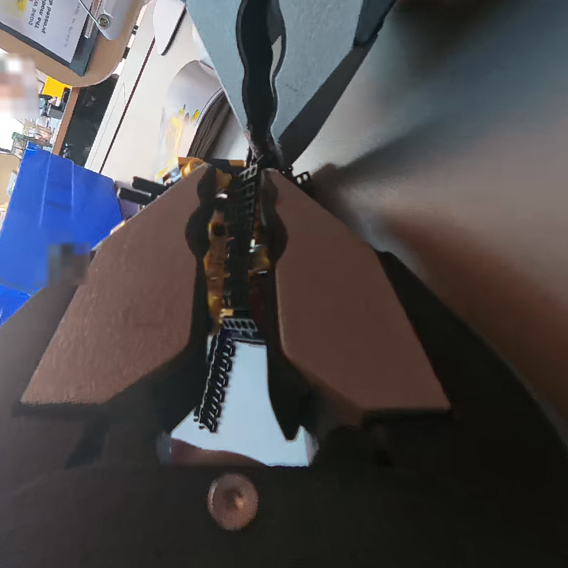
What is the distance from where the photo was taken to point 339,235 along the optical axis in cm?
10.1

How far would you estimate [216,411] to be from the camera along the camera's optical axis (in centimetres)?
19.0

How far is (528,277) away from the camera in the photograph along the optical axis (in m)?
0.100

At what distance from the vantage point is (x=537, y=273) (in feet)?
0.322

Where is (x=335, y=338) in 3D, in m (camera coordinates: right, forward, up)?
(0.008, 0.079, -0.009)

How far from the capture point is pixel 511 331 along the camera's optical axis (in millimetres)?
102

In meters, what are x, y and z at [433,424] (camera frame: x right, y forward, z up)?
(0.021, 0.070, -0.020)

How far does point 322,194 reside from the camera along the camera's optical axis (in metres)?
0.159

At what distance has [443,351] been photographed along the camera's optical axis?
0.260 ft

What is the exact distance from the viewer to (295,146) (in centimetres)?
14.7

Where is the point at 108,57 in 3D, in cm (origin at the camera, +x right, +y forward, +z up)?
(-16.1, 33.5, 20.7)

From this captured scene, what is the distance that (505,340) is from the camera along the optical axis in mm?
102
